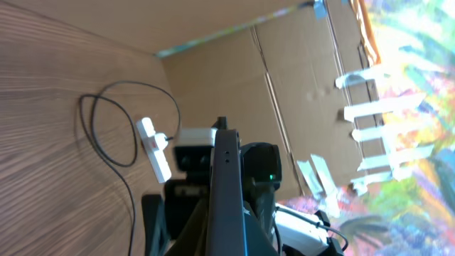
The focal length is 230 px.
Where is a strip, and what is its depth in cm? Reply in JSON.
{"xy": [405, 102], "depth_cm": 97.6}
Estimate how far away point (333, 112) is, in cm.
101.0
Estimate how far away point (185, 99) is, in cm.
108.0
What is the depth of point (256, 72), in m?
1.019
